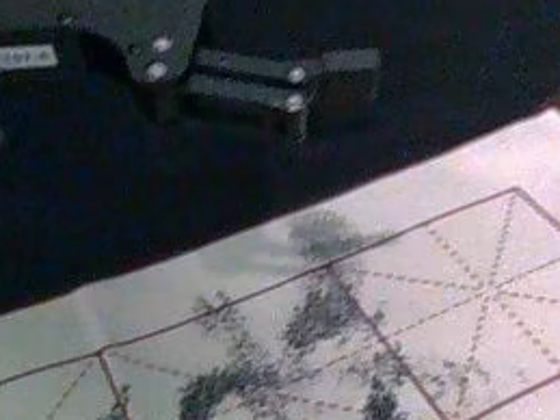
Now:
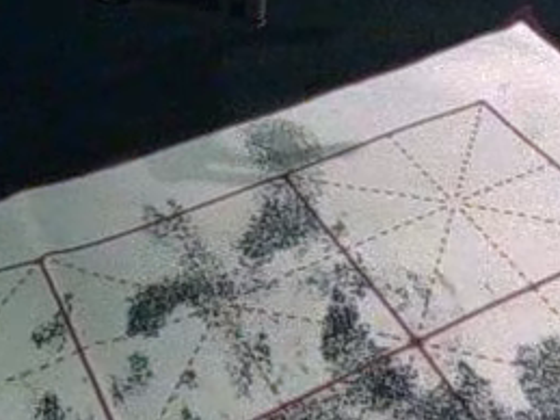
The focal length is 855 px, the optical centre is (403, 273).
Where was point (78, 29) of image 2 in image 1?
[135, 128]
